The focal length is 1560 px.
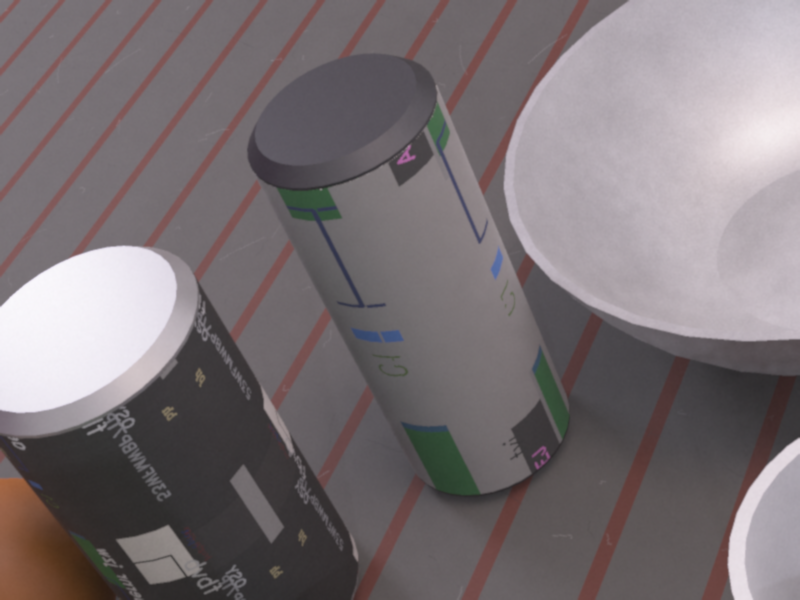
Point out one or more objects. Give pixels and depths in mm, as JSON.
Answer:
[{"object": "can", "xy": [412, 270], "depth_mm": 408}]

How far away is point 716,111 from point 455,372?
0.160 m

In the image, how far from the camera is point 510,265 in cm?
44.2

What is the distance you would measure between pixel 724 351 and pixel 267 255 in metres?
0.234

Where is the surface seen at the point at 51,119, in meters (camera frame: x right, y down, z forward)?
(-0.164, -0.085, 0.733)

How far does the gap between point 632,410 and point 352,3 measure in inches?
11.99

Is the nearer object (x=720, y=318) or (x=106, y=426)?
(x=106, y=426)

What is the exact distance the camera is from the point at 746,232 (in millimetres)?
509

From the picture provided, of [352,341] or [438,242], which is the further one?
[352,341]

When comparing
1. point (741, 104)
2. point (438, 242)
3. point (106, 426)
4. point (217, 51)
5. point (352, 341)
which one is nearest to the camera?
point (106, 426)

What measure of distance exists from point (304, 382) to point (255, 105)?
0.599 feet

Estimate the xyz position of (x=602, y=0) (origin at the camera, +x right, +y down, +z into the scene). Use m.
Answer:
(0.083, -0.123, 0.642)

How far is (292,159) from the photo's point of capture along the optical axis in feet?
1.292

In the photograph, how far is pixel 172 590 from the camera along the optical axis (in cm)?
41.8

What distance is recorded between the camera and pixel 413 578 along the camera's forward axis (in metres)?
0.460

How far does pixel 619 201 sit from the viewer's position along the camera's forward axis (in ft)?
1.685

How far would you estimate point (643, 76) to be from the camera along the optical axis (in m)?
0.529

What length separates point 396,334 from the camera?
42.3 cm
